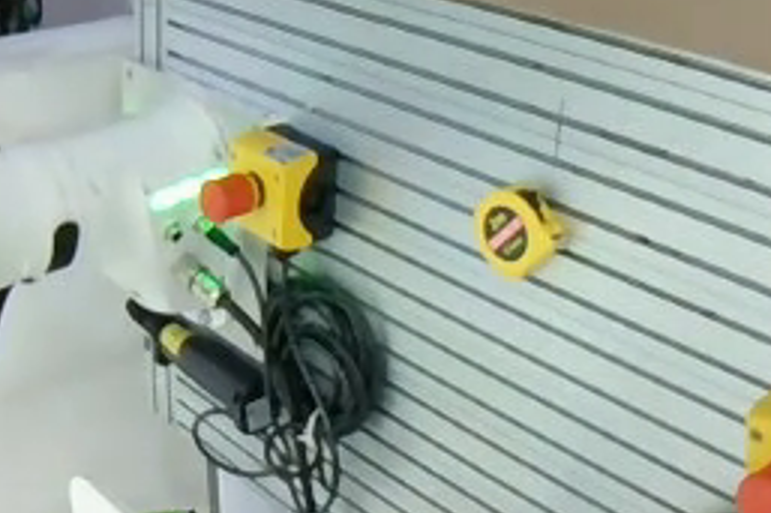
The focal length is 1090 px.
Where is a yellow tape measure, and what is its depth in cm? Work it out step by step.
Location: (517, 229)
Edge pixels: (489, 195), (541, 264)
Apparent size = √((541 − 489)² + (264 − 195)²) = 86 px
Physical size ≈ 5.9 cm
Depth = focal length × physical size ÷ apparent size = 1090 × 5.9 ÷ 86 = 74.8 cm
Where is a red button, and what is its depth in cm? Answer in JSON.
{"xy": [229, 199], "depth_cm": 83.0}
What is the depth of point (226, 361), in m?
1.00
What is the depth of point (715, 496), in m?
0.70
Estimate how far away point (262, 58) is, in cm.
90.7
